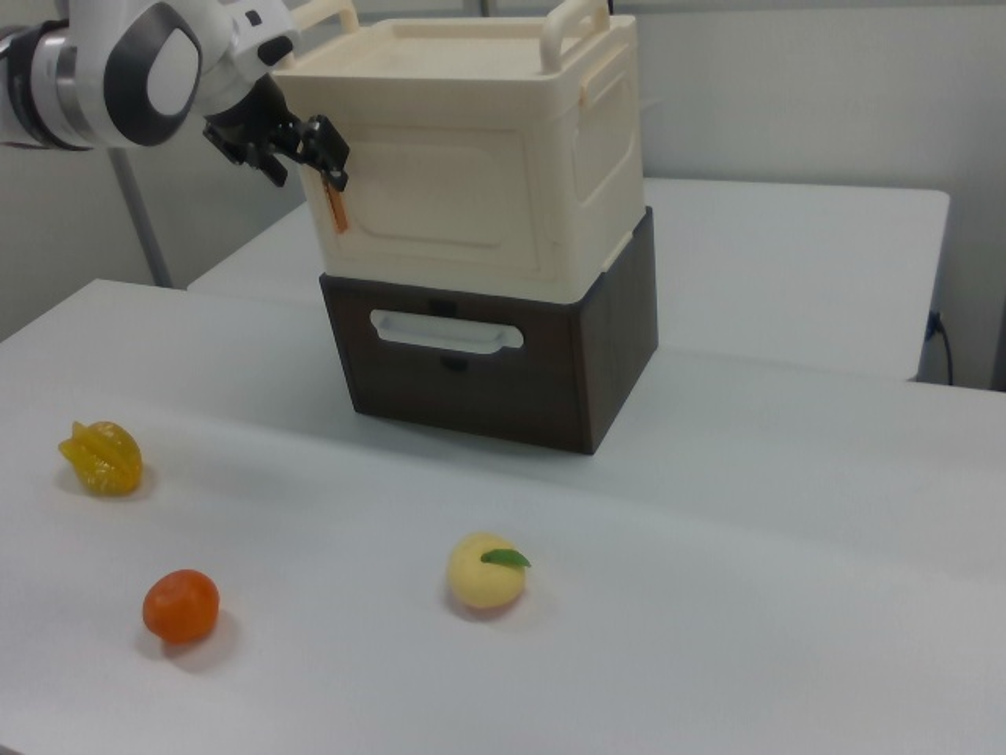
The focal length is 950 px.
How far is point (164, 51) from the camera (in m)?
0.753
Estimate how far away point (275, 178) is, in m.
1.052
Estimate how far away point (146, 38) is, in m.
0.746
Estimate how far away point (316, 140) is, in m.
0.938
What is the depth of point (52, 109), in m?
0.758
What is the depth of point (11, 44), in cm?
77.3
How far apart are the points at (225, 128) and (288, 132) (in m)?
0.062
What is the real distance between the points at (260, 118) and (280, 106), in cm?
2.9
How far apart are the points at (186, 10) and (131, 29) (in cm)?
6.3
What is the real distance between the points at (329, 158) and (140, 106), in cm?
24.3
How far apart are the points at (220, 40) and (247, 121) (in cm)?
9.0
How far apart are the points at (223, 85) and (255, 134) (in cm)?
7.1
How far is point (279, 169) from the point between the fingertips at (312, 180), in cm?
4.0
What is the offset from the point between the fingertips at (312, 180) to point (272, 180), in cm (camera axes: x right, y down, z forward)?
-4.3, 0.0, -0.1
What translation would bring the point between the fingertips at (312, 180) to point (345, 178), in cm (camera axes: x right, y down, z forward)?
4.1, 0.4, -2.9
